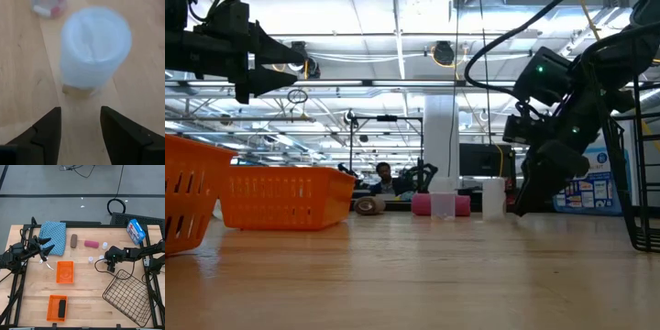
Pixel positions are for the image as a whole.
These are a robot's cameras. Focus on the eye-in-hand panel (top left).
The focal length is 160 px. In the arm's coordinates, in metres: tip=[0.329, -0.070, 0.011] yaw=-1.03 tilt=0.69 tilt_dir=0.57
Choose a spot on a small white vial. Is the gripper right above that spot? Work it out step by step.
Small white vial: pixel (95, 51)
Going straight down, the gripper lands at: (79, 115)
Gap right in the image ~ 0.005 m
Gap up in the image ~ 0.020 m
Image right, in the arm's axes = (cos(yaw), sin(yaw)) = (cos(-1.03), sin(-1.03)) = (0.515, -0.857)
Image up, in the arm's axes = (-sin(yaw), cos(yaw)) = (0.857, 0.515)
Move = gap right * image right + gap up * image up = 0.005 * (0.515, -0.857) + 0.020 * (0.857, 0.515) = (0.020, 0.006) m
New position = tip + move = (0.329, -0.070) + (0.020, 0.006) = (0.349, -0.064) m
Distance to move = sqrt(0.020**2 + 0.006**2) = 0.021 m
Lined up (within 0.02 m)? 0.021 >= 0.02, so no
